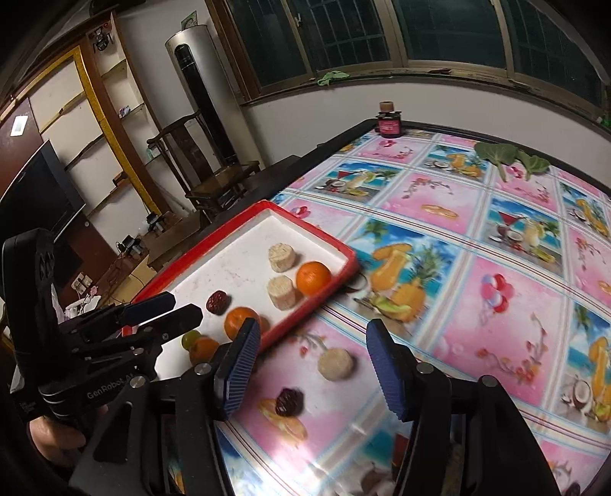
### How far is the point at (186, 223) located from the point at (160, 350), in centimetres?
Approximately 121.8 cm

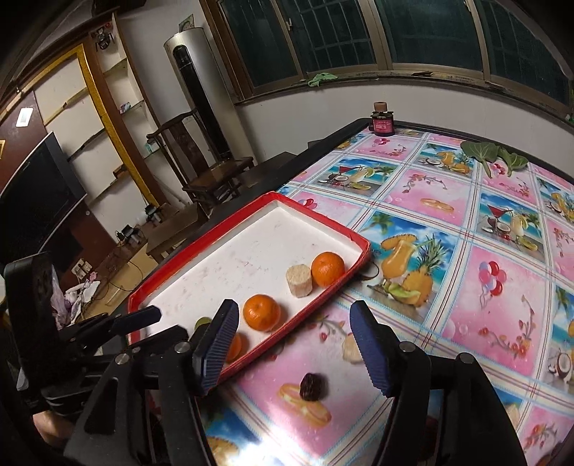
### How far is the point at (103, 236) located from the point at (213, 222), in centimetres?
Approximately 185.9 cm

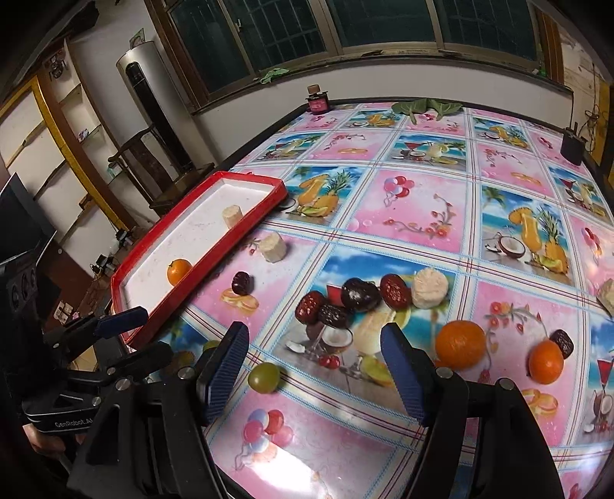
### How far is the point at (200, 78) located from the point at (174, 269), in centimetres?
Approximately 215.7 cm

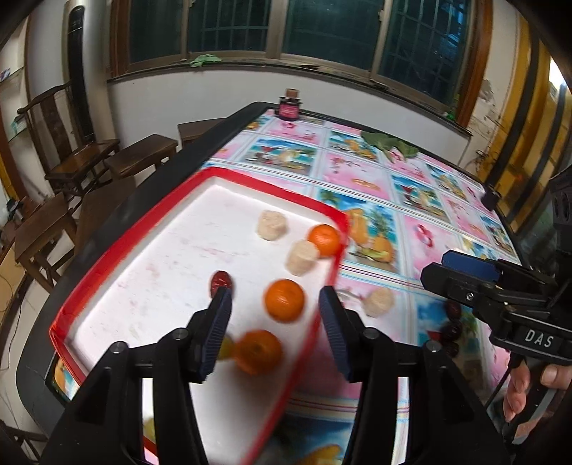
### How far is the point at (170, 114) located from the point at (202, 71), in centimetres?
Approximately 42.6 cm

